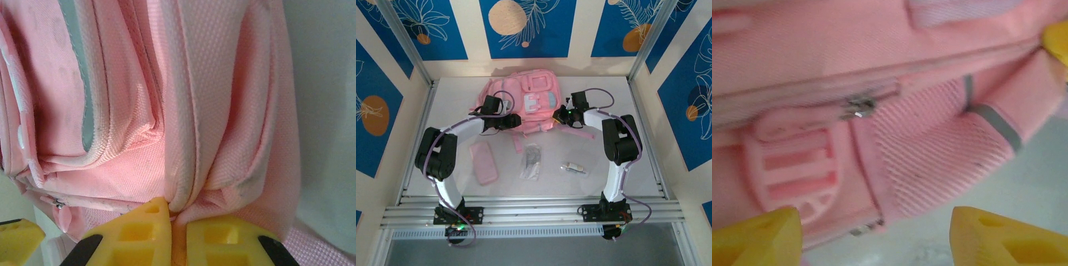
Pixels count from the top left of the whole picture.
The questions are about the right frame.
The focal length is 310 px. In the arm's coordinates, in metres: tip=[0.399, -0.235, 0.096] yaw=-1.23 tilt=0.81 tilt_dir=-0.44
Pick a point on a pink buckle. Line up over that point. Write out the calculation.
Pink buckle: pixel (795, 170)
Where the gripper would land: (831, 206)
Gap right in the image ≈ -0.014 m
Gap up in the image ≈ 0.014 m
Image right, in the arm's axes = (cos(yaw), sin(yaw)) = (cos(-1.23), sin(-1.23)) = (0.334, -0.942)
Image up, in the arm's axes = (-sin(yaw), cos(yaw)) = (0.942, 0.334)
Move = gap right × image right + gap up × image up = -0.014 × (0.334, -0.942) + 0.014 × (0.942, 0.334) = (0.009, 0.018) m
New position = tip + move = (0.399, -0.235) + (0.009, 0.018) = (0.408, -0.217) m
Length of the move = √(0.009² + 0.018²) = 0.02012 m
Lined up already (within 0.02 m)? 0.02012 ≥ 0.02, so no
